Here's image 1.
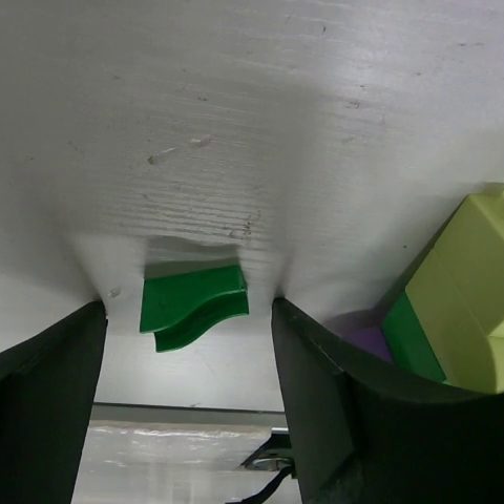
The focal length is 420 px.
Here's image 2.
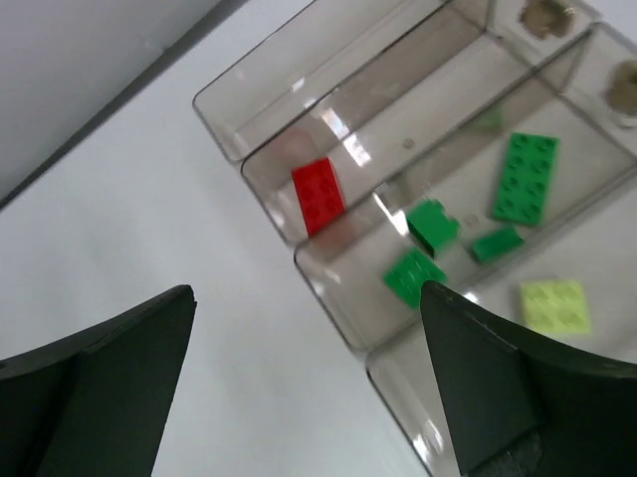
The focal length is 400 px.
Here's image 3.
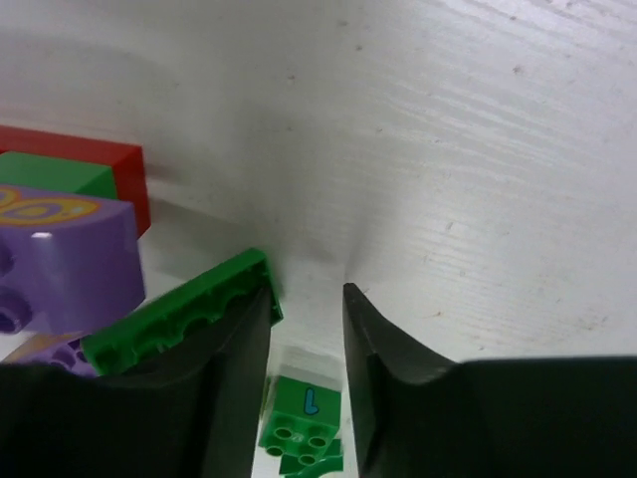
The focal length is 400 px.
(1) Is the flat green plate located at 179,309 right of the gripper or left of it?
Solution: Hmm, left.
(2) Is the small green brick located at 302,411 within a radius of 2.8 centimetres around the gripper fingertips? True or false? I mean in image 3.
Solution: False.
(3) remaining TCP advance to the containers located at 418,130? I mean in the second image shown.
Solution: 18.0 centimetres.
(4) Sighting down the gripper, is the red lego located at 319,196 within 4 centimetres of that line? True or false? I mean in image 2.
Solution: False.
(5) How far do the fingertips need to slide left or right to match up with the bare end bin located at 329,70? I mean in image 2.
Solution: Looks like 1.4 centimetres to the right.
